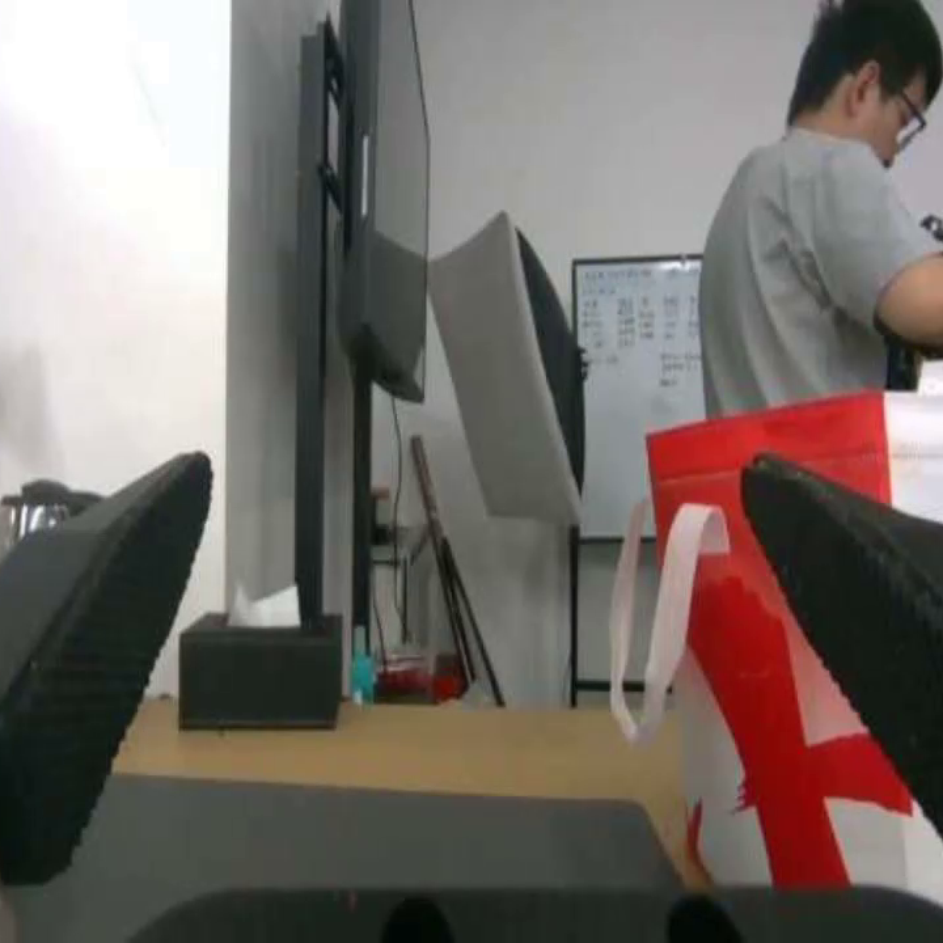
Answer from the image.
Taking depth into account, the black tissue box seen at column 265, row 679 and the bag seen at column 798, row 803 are 62.9 cm apart.
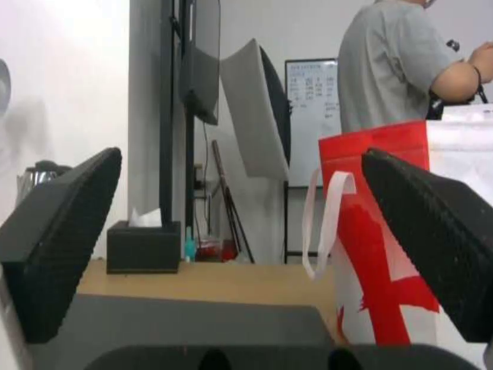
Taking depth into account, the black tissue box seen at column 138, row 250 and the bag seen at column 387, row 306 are 64.2 cm apart.
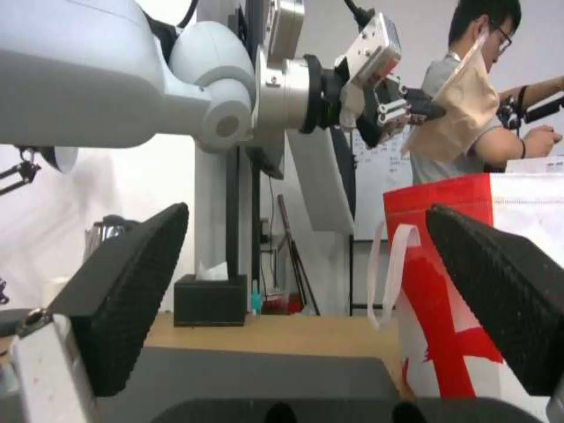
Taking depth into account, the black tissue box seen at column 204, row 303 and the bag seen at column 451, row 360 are 64.2 cm apart.
